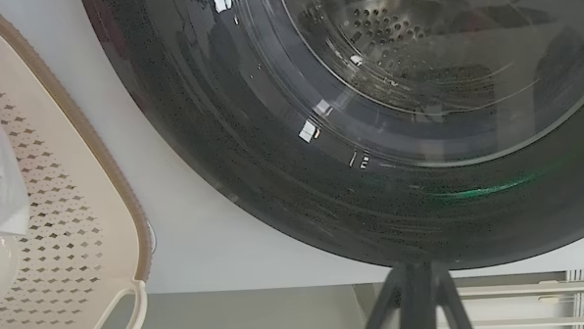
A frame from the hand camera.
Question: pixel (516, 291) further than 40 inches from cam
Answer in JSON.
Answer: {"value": true}

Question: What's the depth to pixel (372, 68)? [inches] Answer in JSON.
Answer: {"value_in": 17}

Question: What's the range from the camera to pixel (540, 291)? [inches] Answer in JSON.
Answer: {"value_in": 56}

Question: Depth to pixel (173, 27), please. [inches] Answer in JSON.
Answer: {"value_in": 16}

